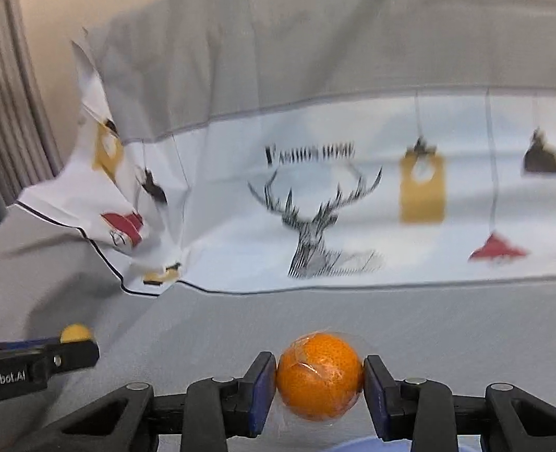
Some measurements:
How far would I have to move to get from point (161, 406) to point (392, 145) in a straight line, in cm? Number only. 48.2
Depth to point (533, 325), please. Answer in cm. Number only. 32.8
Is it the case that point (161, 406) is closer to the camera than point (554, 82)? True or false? true
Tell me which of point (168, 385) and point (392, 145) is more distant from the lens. point (392, 145)
